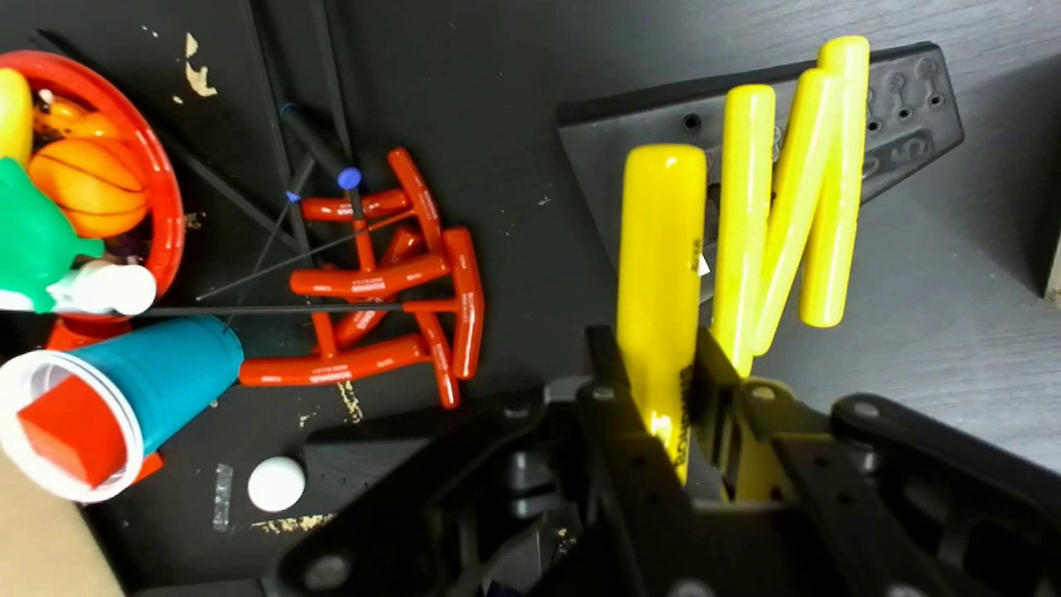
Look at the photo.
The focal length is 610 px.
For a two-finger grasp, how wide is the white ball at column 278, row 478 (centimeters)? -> about 4.1 cm
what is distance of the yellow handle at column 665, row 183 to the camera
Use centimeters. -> about 14.1 cm
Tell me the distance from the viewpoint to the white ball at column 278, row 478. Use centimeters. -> about 45.9 cm
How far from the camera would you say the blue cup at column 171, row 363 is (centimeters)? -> about 39.5 cm
